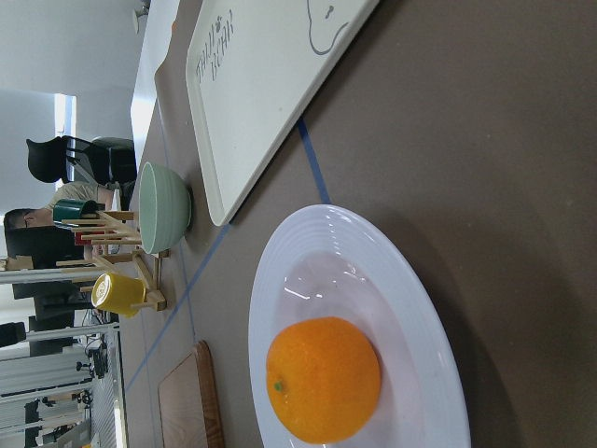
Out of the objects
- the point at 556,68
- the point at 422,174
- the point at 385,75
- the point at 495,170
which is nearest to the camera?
the point at 556,68

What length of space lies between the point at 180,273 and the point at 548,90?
60.2cm

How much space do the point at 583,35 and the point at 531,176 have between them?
2.23 inches

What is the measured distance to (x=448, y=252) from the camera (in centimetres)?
22.2

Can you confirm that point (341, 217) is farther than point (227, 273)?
No

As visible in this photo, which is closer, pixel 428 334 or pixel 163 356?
pixel 428 334

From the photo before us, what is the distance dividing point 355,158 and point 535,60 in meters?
0.127

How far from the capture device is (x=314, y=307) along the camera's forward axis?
1.020ft

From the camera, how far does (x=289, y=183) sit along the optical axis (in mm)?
369

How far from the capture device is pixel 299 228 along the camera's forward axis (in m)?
0.285

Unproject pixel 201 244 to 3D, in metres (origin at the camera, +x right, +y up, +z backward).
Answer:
(-0.132, -0.029, -0.586)

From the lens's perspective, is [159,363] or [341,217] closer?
[341,217]

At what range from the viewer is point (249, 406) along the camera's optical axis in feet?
1.484

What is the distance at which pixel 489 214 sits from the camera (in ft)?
0.660

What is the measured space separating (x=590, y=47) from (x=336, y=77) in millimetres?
171

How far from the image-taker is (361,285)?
26.1cm

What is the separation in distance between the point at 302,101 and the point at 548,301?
0.708 ft

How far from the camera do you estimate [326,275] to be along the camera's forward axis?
0.288 metres

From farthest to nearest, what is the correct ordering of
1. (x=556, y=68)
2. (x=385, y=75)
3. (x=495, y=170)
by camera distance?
(x=385, y=75)
(x=495, y=170)
(x=556, y=68)

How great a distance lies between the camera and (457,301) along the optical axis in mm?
217

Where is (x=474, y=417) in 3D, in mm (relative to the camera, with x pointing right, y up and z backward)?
(86, -95, -210)

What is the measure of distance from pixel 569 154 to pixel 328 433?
18.0cm

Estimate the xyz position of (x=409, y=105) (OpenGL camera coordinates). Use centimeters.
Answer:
(6.3, 6.7, -24.5)
